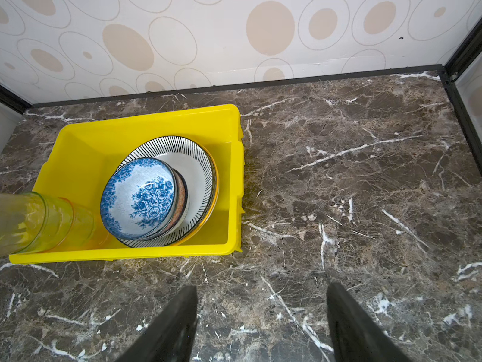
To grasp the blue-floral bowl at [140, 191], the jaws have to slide left.
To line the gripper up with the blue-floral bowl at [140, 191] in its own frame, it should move 202 mm left and 86 mm down.
